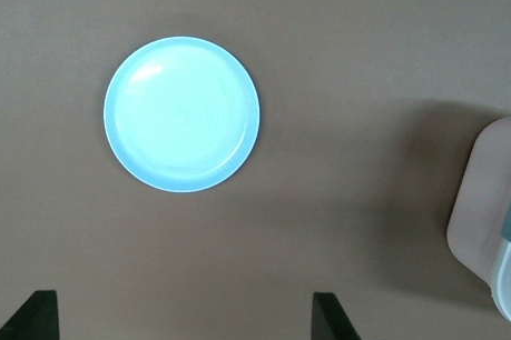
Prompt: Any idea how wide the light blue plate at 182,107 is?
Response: Approximately 7.3 in.

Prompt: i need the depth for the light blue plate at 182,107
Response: Approximately 20.7 in.

